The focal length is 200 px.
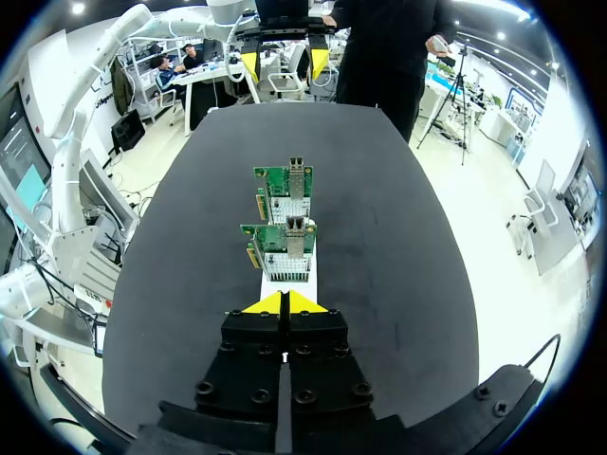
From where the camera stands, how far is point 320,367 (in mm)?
65

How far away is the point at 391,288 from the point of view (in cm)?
26.5

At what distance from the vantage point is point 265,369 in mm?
64

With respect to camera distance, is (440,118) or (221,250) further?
(440,118)

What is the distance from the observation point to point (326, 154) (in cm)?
45.1

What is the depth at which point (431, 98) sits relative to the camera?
1.953m

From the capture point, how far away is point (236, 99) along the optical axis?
218.1 cm

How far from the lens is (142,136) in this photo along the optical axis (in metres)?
2.386

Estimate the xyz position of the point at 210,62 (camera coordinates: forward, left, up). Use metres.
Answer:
(1.687, 0.988, 1.920)

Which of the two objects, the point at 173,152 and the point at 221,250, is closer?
the point at 221,250

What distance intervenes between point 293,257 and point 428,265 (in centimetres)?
24.6

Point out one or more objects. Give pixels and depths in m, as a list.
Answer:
- metal port cage [299, 228]: 0.159 m

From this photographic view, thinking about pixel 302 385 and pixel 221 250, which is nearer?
pixel 302 385

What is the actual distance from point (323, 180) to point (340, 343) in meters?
0.353

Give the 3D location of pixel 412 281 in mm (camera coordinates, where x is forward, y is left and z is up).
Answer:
(267, -190, -95)

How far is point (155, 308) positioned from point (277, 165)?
381 mm

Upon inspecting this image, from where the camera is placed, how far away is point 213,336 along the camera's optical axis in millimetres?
236

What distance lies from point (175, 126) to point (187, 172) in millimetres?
2711
